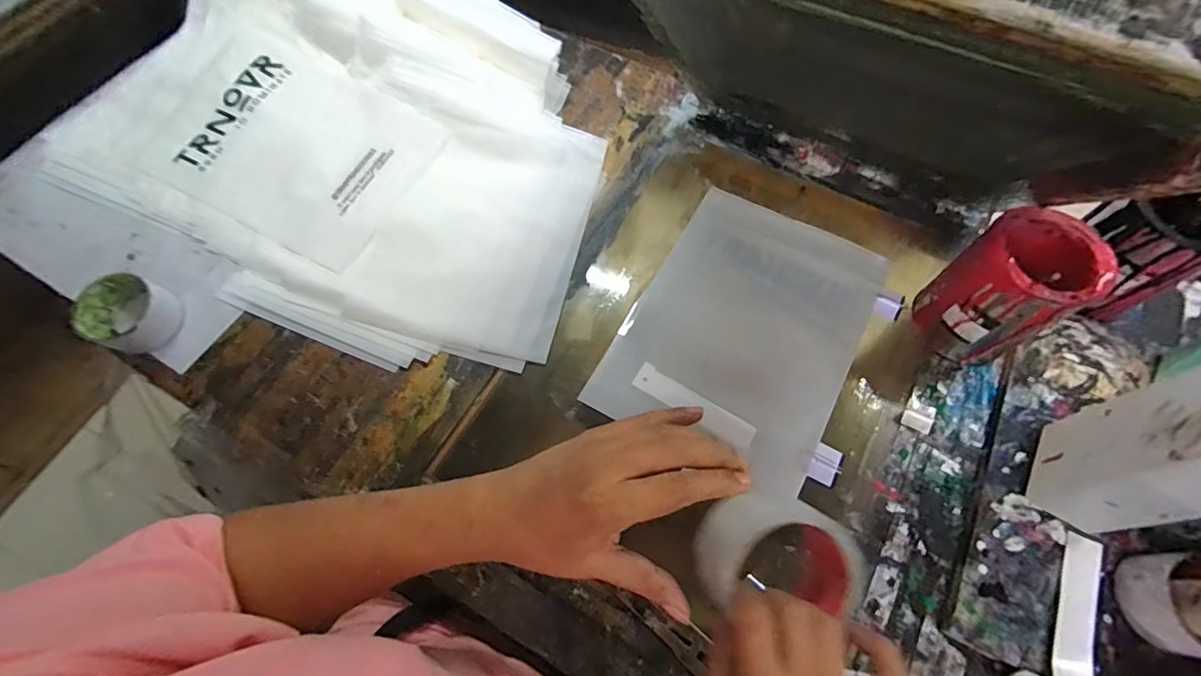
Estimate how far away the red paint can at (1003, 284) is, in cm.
54.0
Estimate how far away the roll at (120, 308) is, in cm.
57.0
